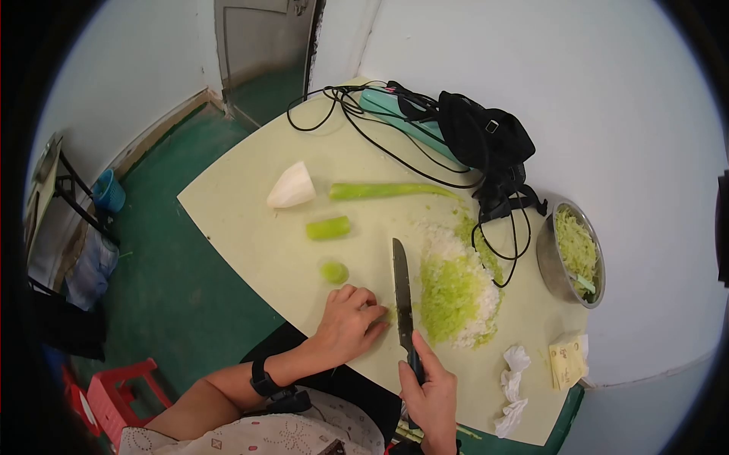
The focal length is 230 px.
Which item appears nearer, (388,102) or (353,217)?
(353,217)

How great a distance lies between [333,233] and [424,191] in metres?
0.205

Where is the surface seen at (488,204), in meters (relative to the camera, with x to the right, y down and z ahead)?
(0.231, -0.053, 0.460)

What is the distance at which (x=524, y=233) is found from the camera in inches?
19.11

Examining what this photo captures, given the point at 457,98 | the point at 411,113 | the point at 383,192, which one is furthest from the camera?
the point at 411,113

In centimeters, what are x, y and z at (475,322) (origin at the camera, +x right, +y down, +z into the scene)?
(15.8, 15.3, 34.0)

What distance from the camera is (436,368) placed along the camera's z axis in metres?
0.226

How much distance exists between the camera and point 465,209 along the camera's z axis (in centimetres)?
47.3

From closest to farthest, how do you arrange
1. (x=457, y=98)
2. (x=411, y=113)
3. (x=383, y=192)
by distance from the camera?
1. (x=457, y=98)
2. (x=383, y=192)
3. (x=411, y=113)

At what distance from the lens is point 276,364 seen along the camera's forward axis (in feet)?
0.822

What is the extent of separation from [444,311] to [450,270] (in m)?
0.067

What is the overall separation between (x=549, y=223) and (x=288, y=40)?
0.989 meters

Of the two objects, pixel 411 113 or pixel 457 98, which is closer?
pixel 457 98

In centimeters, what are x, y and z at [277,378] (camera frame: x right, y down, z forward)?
(-13.5, 19.8, 24.1)

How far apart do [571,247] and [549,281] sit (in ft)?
0.369

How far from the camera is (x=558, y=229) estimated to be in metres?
0.458

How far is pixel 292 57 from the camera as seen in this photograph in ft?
2.045

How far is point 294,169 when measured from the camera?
0.335m

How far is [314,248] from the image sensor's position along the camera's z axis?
13.96 inches

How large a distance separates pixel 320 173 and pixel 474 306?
14.04 inches

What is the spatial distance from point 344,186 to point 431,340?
0.291 m

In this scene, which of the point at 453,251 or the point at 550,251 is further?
the point at 550,251

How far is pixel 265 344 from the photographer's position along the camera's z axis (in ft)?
1.500
